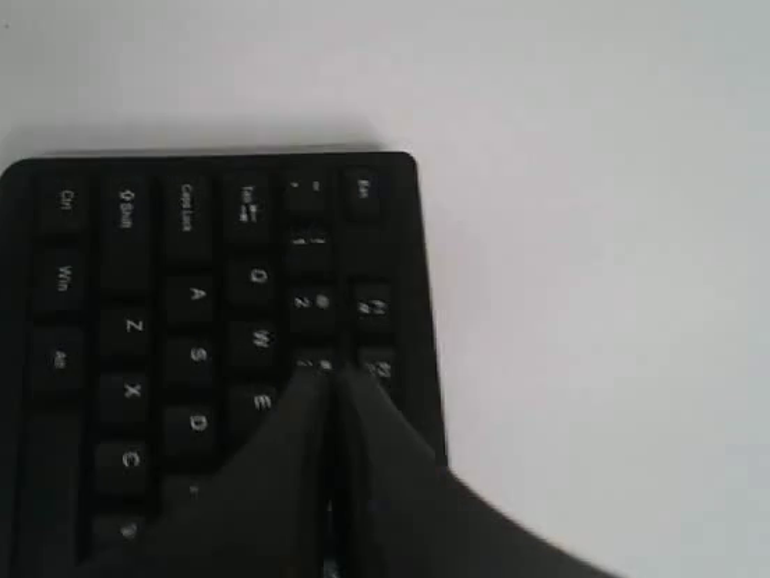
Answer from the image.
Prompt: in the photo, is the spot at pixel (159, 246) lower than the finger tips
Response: No.

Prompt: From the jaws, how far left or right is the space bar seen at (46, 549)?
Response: Looks like 7.7 cm left.

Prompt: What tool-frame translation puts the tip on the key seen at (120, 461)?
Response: Head 5.9 cm left, 4.9 cm down and 6.5 cm forward.

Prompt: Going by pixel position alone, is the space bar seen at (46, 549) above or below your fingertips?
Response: In the camera image, the space bar seen at (46, 549) is below the fingertips.

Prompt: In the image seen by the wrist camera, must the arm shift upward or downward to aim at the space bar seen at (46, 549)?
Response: Down, as the camera sees it.

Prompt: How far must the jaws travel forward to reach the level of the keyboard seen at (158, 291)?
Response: 9.5 cm from the fingertips.

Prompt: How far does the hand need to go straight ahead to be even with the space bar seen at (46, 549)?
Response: Roughly 5.1 cm ahead of the tips.

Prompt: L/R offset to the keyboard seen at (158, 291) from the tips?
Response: My estimate is 5.1 cm left.

